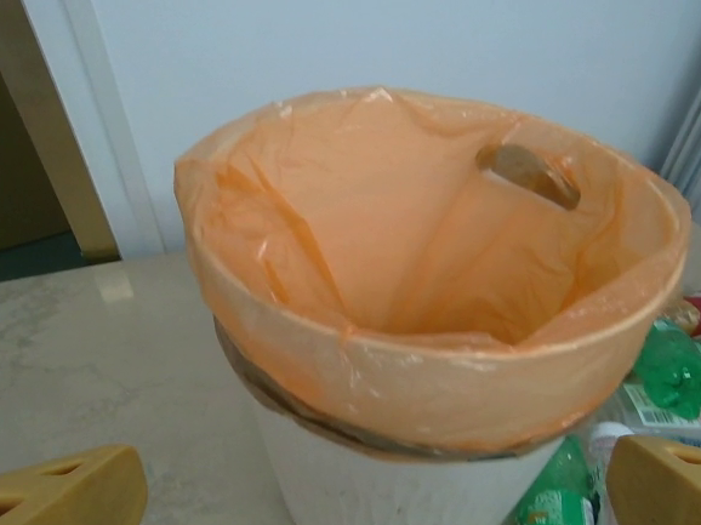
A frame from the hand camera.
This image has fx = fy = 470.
**The green bottle @ [554, 514] never gets reached by a sideways scan starting at the image centre if the scan goes which way, right or left?**
left

**Shifting the gripper to the camera's left: is that moving closer to the green bottle @ [554, 514]?**
no

